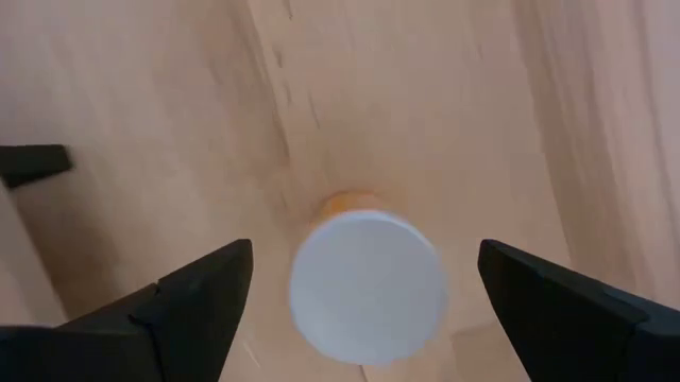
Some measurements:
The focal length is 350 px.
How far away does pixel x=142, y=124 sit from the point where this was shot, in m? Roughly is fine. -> ~0.15 m
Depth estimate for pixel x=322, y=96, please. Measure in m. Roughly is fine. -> ~0.15 m
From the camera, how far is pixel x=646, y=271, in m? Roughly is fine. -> ~0.17 m
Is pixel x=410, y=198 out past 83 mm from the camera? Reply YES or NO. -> YES
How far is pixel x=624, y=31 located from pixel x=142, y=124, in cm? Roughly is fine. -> ~21 cm
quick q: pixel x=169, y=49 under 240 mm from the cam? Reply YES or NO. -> YES
